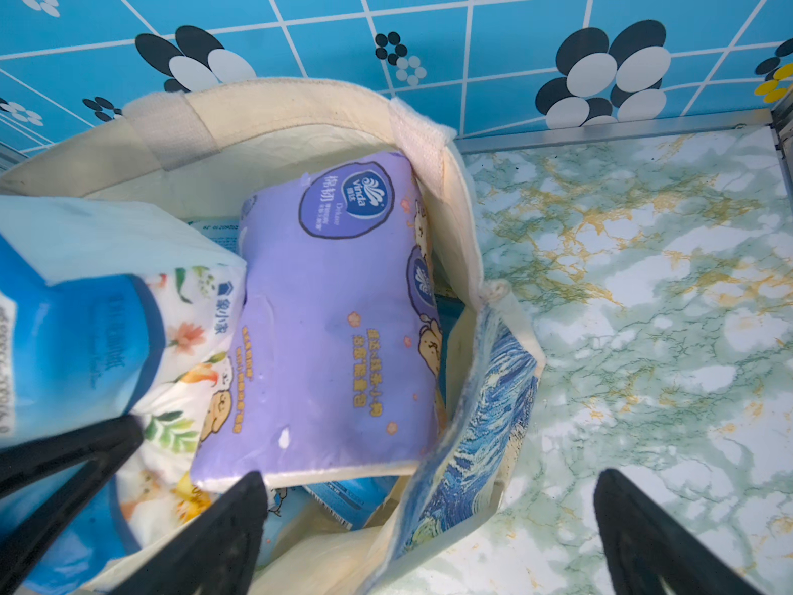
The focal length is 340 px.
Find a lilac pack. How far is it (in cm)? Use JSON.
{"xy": [324, 411], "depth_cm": 12.0}
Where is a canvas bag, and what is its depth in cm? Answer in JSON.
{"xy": [192, 150], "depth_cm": 20.5}
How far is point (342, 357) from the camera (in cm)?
12.6
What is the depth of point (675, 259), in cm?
38.8
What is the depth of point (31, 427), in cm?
11.1
